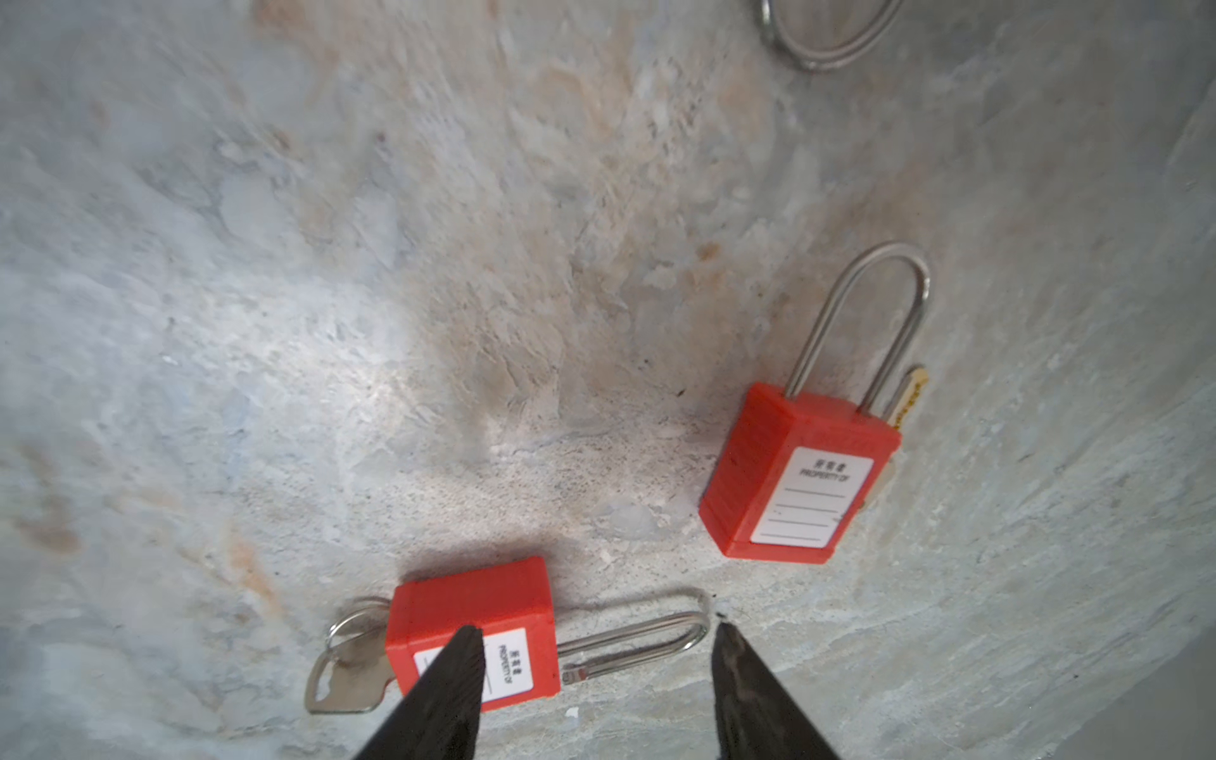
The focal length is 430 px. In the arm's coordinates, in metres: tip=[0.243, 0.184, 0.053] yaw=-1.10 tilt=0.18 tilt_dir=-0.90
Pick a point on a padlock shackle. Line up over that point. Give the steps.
Padlock shackle: pixel (897, 249)
Where the gripper would land: (556, 522)
Error right in the picture ≈ 0.094 m
Error up in the picture ≈ 0.074 m
Picture right, in the arm's axes = (cos(yaw), sin(yaw)) = (cos(-1.10), sin(-1.10)) = (0.454, -0.891)
Picture up, in the arm's axes = (-sin(yaw), cos(yaw)) = (0.891, 0.454)
Move = error right × picture right + error up × picture up = 0.094 × (0.454, -0.891) + 0.074 × (0.891, 0.454) = (0.109, -0.050) m
New position = tip + move = (0.243, 0.184) + (0.109, -0.050) = (0.352, 0.134) m
Length of the move = √(0.109² + (-0.050)²) = 0.120 m
Already lined up (within 0.02 m)? 0.120 ≥ 0.02, so no
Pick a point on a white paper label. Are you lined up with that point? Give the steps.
White paper label: pixel (821, 481)
Where the gripper would land: (556, 522)
Error right in the picture ≈ 0.072 m
Error up in the picture ≈ 0.018 m
Picture right, in the arm's axes = (cos(yaw), sin(yaw)) = (cos(-1.10), sin(-1.10)) = (0.454, -0.891)
Picture up, in the arm's axes = (-sin(yaw), cos(yaw)) = (0.891, 0.454)
Move = error right × picture right + error up × picture up = 0.072 × (0.454, -0.891) + 0.018 × (0.891, 0.454) = (0.049, -0.056) m
New position = tip + move = (0.243, 0.184) + (0.049, -0.056) = (0.292, 0.128) m
Length of the move = √(0.049² + (-0.056)²) = 0.074 m
Lined up (within 0.02 m)? 0.074 ≥ 0.02, so no
